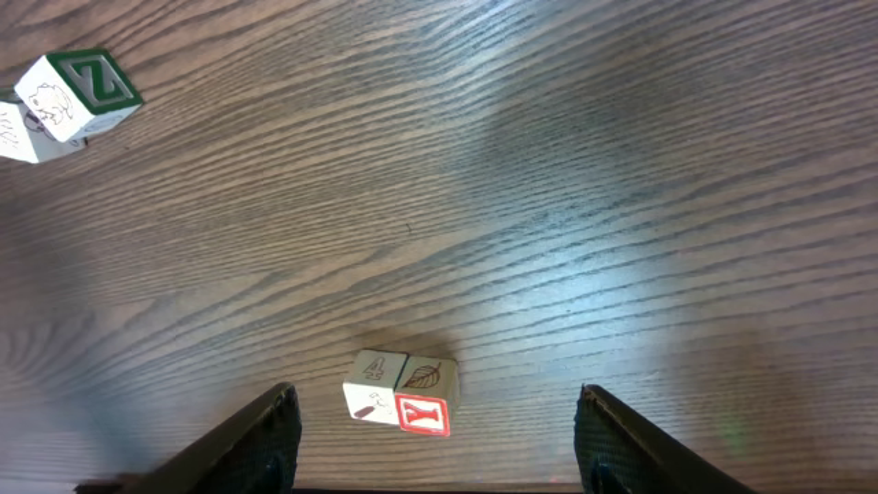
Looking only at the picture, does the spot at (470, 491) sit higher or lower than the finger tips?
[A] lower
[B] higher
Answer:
[A]
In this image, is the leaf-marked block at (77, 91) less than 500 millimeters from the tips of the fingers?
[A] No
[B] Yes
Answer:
[B]
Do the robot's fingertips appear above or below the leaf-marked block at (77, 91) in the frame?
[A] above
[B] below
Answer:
[B]
